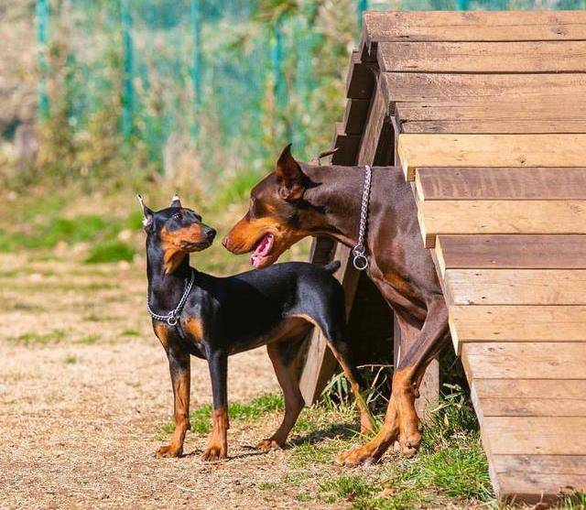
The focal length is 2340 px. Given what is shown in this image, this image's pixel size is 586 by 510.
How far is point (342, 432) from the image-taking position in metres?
13.1

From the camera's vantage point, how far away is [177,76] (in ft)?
108

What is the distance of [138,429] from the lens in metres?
13.5

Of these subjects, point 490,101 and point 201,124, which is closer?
point 490,101

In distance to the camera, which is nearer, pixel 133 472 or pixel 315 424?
pixel 133 472

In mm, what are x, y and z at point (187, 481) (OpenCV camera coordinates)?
(-489, 1045, 10828)

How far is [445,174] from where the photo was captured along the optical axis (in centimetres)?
1055

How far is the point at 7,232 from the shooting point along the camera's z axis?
1205 inches

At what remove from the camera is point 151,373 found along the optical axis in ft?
54.9

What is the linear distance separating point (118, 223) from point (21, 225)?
6.71ft

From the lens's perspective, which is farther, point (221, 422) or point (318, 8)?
point (318, 8)

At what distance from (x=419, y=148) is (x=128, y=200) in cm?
2132

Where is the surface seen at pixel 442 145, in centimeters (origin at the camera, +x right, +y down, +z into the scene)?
(69, -51, 1084)

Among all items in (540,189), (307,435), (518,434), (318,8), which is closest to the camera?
(518,434)

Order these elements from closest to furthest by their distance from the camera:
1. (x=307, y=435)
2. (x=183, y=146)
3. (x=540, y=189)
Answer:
(x=540, y=189) < (x=307, y=435) < (x=183, y=146)

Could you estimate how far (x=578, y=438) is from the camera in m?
8.64

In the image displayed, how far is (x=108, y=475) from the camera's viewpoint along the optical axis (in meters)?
11.1

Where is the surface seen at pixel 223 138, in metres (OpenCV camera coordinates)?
(-0.92, -1.55, 31.33)

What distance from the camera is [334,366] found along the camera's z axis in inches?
535

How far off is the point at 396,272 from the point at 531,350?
6.09 feet

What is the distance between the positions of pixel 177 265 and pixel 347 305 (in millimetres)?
1421

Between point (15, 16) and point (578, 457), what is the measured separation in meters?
34.4

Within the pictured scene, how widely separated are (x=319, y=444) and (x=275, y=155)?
16361 mm
